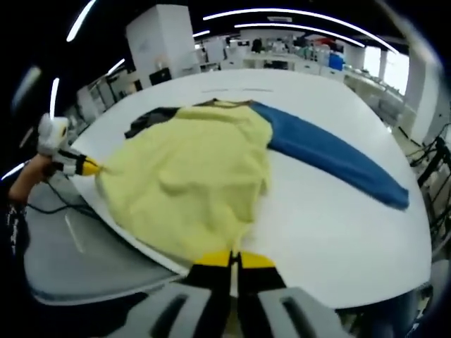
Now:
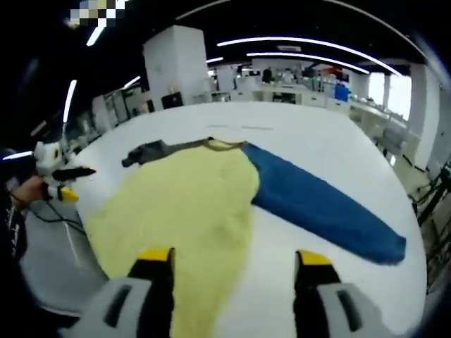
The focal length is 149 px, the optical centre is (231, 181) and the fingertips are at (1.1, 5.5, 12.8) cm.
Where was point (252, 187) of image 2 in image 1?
[267, 135]
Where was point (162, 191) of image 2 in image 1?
[177, 146]
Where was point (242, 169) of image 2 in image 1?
[253, 121]
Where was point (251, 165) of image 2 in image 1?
[262, 118]
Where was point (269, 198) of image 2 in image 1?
[284, 144]
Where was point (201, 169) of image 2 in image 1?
[212, 124]
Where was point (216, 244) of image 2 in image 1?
[239, 179]
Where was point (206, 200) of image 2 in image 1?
[223, 147]
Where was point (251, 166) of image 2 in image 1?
[262, 119]
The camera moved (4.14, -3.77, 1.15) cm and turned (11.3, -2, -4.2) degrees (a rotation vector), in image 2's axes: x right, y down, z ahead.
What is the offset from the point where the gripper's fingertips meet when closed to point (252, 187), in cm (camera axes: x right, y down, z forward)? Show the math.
In image 1: (267, 135)
Lens distortion: too large to triangulate
Depth by eye: about 24.6 cm
Right of the camera = (x - centre x) * depth / focal length = (252 - 231) * 24.6 / 149 = 3.5 cm
Down from the camera = (y - centre y) * depth / focal length = (187 - 181) * 24.6 / 149 = 1.0 cm
From the fingertips = (right, down, depth) - fingertips = (3.5, 1.0, 24.6) - (1.1, 5.5, 12.8) = (2.4, -4.5, 11.8) cm
Is that point where the fingertips would close? no
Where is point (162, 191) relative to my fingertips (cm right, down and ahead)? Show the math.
In image 1: (177, 146)
Lens distortion: too large to triangulate
Depth by eye: about 27.8 cm
Right of the camera: about -14.1 cm
Down from the camera: about 2.2 cm
From the fingertips = (right, down, depth) - fingertips = (-14.1, 2.2, 27.8) - (1.1, 5.5, 12.8) = (-15.2, -3.3, 15.0) cm
Is that point where the fingertips would close? no
